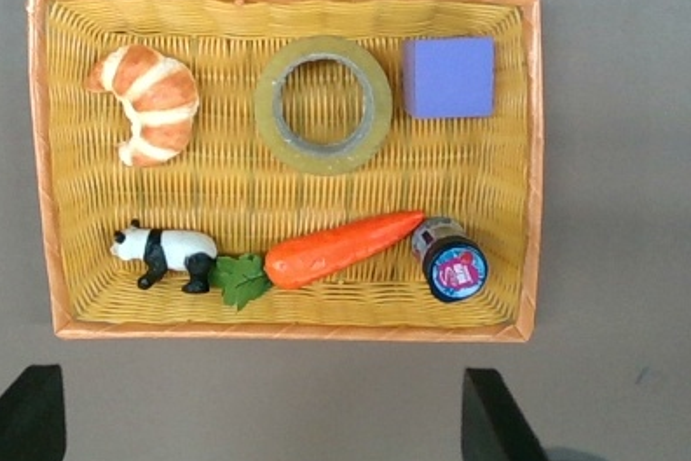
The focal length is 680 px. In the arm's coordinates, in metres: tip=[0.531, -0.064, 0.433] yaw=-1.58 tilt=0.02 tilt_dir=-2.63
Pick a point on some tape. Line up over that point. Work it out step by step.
Tape: pixel (313, 158)
Going straight down, the gripper lands at: (289, 171)
Offset right in the picture ≈ 0.020 m
Offset up in the picture ≈ 0.016 m
Picture right, in the arm's axes = (cos(yaw), sin(yaw)) = (cos(-1.58), sin(-1.58)) = (-0.009, -1.000)
Picture up, in the arm's axes = (-sin(yaw), cos(yaw)) = (1.000, -0.009)
Move = offset right × picture right + offset up × picture up = 0.020 × (-0.009, -1.000) + 0.016 × (1.000, -0.009) = (0.016, -0.020) m
New position = tip + move = (0.531, -0.064) + (0.016, -0.020) = (0.547, -0.084) m
Length of the move = √(0.016² + (-0.020)²) = 0.026 m
Lined up already (within 0.02 m)? 0.026 ≥ 0.02, so no
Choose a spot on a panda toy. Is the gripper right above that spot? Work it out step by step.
Panda toy: pixel (166, 250)
Going straight down, the gripper lands at: (289, 171)
Offset right in the picture ≈ -0.105 m
Offset up in the picture ≈ -0.062 m
Picture right, in the arm's axes = (cos(yaw), sin(yaw)) = (cos(-1.58), sin(-1.58)) = (-0.009, -1.000)
Picture up, in the arm's axes = (-sin(yaw), cos(yaw)) = (1.000, -0.009)
Move = offset right × picture right + offset up × picture up = -0.105 × (-0.009, -1.000) + (-0.062) × (1.000, -0.009) = (-0.061, 0.106) m
New position = tip + move = (0.531, -0.064) + (-0.061, 0.106) = (0.470, 0.042) m
Length of the move = √((-0.061)² + 0.106²) = 0.122 m
Lined up (within 0.02 m)? 0.122 ≥ 0.02, so no
